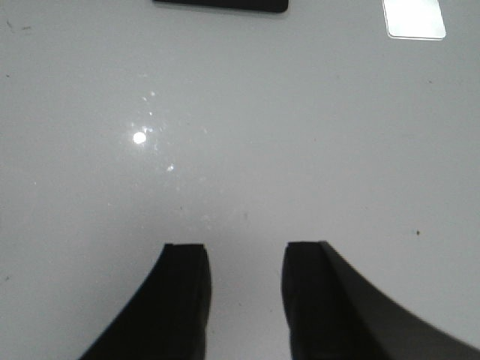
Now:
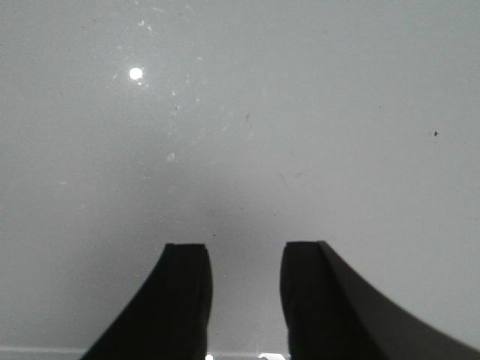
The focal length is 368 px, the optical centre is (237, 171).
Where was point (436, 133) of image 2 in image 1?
[418, 234]
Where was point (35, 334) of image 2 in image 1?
out of view
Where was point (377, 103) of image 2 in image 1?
[363, 204]
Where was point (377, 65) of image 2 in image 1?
[362, 169]
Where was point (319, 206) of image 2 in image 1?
hidden
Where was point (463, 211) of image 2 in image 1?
[448, 311]
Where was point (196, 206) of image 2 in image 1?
hidden
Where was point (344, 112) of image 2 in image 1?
[334, 212]
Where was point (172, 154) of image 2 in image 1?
hidden
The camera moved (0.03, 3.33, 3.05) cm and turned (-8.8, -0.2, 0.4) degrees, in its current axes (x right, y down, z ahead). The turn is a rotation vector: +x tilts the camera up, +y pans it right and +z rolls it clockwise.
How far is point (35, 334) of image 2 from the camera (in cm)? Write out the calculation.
Match in image 1: out of view, so can't triangulate
Estimated depth: about 25.3 cm
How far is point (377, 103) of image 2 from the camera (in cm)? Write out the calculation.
Match in image 1: (363, 204)
Lens distortion: small
Without the rotation = (363, 204) rotated by (8.8, 0.2, -0.4) degrees = (364, 146)
Shift in y = 146 - 103 = 43 px
Pixels from centre = 146 - 171 = -25 px
Depth = (focal length * move down - pixels from centre * move ahead) / shift = (368 * 3.33 - (-25) * 3.05) / 43 = (1225.44 - (-76.25)) / 43 = 1301.69 / 43 = 30.3 cm
